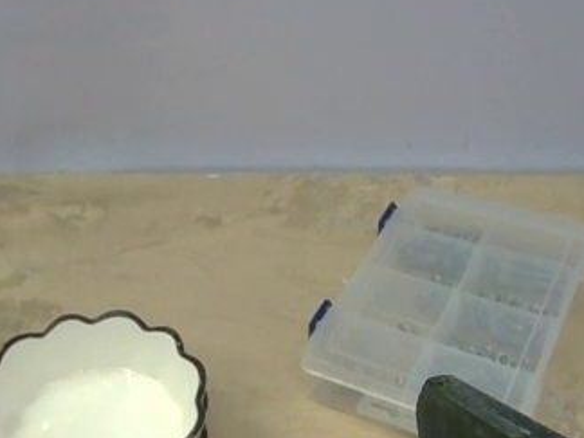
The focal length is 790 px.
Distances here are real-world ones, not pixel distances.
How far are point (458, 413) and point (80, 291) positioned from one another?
1.666 feet

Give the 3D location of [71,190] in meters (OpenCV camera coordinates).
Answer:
(-0.203, -0.026, 0.707)

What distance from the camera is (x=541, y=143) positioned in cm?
72.6

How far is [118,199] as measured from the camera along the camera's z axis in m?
0.694

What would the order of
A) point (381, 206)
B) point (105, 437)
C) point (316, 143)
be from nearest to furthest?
point (105, 437), point (381, 206), point (316, 143)

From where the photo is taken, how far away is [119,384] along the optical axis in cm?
47.6

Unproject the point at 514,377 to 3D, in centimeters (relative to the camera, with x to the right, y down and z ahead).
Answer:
(13.1, 9.5, 47.5)

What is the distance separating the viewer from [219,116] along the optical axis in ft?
2.369

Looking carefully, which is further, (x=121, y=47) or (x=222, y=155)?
(x=222, y=155)

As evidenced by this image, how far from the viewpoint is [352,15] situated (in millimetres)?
666

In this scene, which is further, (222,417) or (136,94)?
(136,94)

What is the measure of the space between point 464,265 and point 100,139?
370 mm

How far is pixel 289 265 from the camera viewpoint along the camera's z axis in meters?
0.615

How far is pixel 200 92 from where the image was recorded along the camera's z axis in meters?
0.710

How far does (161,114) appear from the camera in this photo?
72.5 cm

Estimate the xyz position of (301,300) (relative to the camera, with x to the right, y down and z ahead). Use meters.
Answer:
(0.006, 0.061, 0.584)

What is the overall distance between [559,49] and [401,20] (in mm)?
130

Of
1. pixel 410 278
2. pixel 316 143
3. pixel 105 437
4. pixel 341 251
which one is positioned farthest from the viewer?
pixel 316 143

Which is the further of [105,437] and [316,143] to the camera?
[316,143]

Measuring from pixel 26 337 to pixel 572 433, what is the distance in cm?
33.8

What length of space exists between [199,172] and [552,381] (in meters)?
0.379

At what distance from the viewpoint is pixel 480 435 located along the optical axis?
12.1 cm

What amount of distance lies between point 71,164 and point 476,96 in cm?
37.9
